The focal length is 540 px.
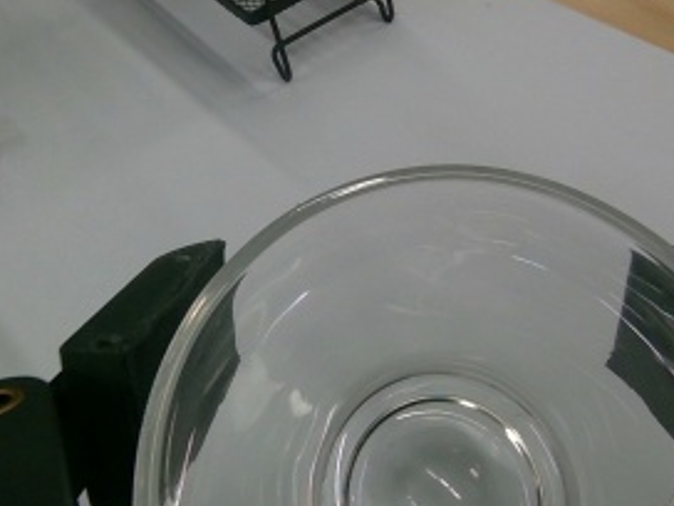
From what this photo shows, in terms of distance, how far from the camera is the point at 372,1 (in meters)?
0.269

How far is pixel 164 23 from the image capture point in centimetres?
27.8

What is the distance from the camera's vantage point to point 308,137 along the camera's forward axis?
0.739 ft

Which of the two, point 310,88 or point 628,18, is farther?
point 628,18

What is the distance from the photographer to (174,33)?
0.273m

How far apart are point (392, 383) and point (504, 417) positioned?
27 mm

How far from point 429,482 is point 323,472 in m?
0.023

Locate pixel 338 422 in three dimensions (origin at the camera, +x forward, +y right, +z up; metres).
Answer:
(0.123, 0.001, -0.038)

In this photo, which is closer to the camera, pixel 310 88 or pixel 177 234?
pixel 177 234

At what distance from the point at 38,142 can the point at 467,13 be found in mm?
205

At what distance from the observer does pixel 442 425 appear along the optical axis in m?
0.123

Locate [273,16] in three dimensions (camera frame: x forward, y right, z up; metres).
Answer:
(0.219, -0.025, 0.097)

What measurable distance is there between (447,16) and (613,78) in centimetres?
8.5

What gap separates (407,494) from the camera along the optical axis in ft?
0.385

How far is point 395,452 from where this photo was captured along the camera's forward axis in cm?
12.2

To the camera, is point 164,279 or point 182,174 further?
point 182,174

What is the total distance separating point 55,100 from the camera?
10.12 inches

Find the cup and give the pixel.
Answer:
[479,363]
